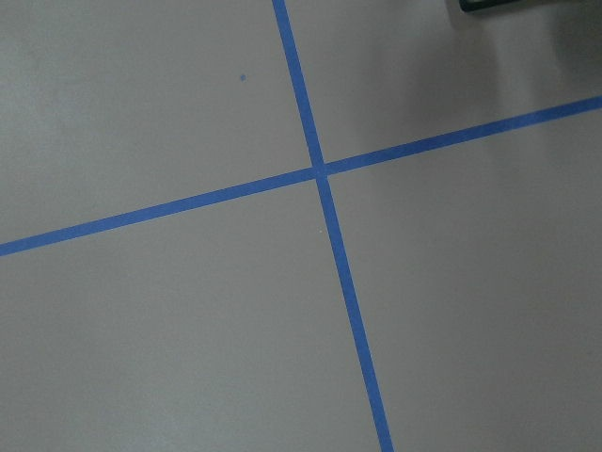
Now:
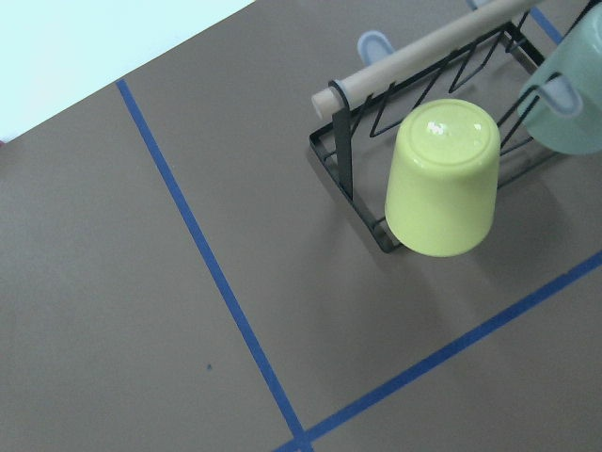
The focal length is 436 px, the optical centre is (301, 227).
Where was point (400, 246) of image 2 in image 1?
[480, 7]
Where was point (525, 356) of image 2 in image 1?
[566, 154]
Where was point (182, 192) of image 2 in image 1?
out of view
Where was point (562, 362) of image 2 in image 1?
[599, 169]
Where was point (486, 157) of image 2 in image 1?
out of view
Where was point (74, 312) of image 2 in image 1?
out of view
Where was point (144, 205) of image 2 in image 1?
out of view
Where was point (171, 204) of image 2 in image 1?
out of view
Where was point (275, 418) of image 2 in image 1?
[298, 145]
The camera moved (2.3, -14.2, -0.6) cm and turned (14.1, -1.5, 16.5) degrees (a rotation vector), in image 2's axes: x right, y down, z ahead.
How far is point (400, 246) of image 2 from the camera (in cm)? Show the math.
Same point in image 1: (480, 7)
Lens distortion: small
Without the rotation = (480, 7) rotated by (-14.1, 1.5, -16.5) degrees = (426, 88)
Parallax in y = 88 - 246 = -158 px
Pixels from centre = 88 - 227 = -139 px
Depth = (focal length * move down - pixels from centre * move ahead) / parallax = (436 * (-14.2) - (-139) * (-0.6)) / (-158) = (-6191.2 - 83.4) / (-158) = -6274.6 / (-158) = 39.7 cm
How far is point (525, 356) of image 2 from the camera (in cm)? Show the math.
Same point in image 1: (566, 154)
Lens distortion: small
Without the rotation = (566, 154) rotated by (-14.1, 1.5, -16.5) degrees = (557, 188)
Parallax in y = 188 - 356 = -168 px
Pixels from centre = 188 - 227 = -39 px
Depth = (focal length * move down - pixels from centre * move ahead) / parallax = (436 * (-14.2) - (-39) * (-0.6)) / (-168) = (-6191.2 - 23.4) / (-168) = -6214.6 / (-168) = 37.0 cm
